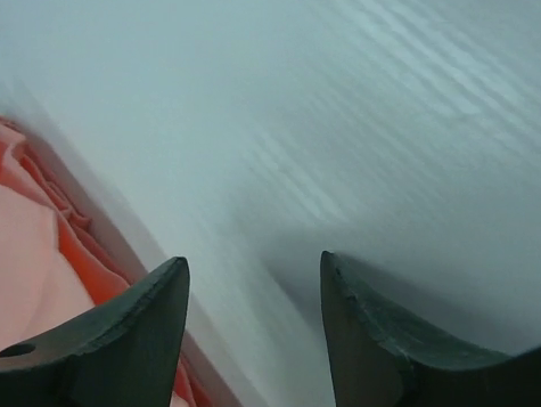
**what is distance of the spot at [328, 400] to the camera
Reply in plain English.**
Its depth is about 15.8 centimetres.

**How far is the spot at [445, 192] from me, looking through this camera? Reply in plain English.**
The depth is 13.4 centimetres.

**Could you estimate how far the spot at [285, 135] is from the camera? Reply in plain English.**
16.0 centimetres or so.

